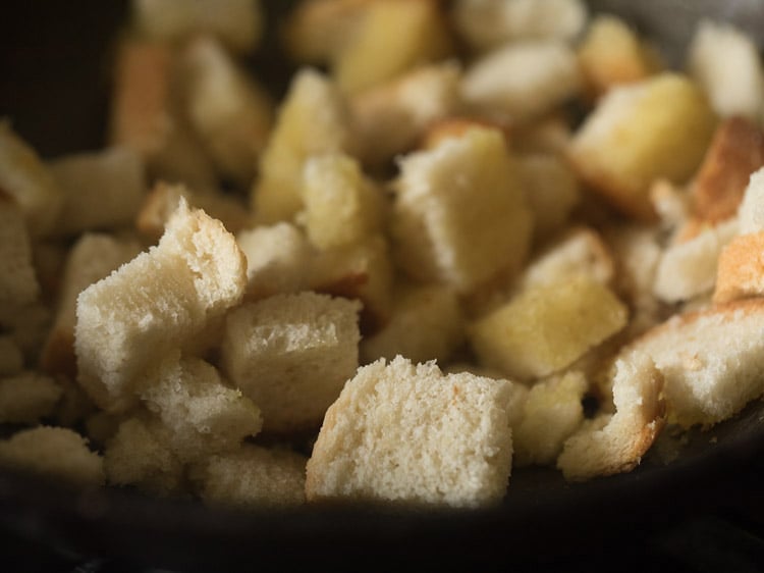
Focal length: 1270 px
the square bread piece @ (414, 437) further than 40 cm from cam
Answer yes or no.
no
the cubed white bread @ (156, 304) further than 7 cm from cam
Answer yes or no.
yes
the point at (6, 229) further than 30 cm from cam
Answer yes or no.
no
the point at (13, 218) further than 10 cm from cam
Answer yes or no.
yes
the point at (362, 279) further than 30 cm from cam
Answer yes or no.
no
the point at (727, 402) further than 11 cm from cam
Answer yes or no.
yes
